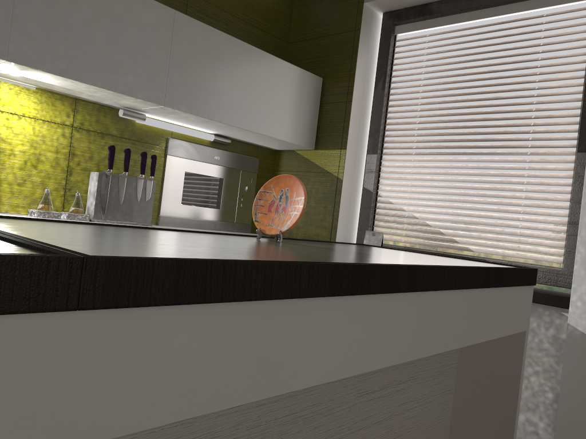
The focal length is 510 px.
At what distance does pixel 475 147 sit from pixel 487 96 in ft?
33.7

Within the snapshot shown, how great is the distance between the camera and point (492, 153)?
8.32 ft

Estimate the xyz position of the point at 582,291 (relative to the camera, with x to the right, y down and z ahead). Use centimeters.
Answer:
(112, 28, 196)

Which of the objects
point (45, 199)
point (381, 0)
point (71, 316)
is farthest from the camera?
point (381, 0)

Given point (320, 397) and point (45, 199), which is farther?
point (45, 199)

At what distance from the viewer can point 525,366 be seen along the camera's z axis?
2.18 metres

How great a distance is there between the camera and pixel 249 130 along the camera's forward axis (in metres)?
2.64

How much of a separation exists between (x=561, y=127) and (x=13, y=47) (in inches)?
506

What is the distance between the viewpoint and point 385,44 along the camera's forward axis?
2969 millimetres

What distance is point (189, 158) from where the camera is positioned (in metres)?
2.76

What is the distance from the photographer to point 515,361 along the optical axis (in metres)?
1.59

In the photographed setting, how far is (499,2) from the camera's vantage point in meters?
2.54

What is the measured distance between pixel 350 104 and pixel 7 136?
1740 millimetres

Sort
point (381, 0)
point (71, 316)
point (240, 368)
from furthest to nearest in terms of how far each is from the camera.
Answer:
point (381, 0), point (240, 368), point (71, 316)

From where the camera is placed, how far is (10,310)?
45cm

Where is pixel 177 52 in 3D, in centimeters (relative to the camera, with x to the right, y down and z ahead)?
(-52, -75, 228)

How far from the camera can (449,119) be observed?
2.72 metres

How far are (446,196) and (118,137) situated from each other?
10.3 m

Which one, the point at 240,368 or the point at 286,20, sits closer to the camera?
the point at 240,368

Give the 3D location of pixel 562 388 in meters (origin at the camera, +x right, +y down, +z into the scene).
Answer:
(1.05, 0.66, 1.98)

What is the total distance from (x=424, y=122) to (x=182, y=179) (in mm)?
1364

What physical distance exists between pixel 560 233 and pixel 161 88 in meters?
12.2
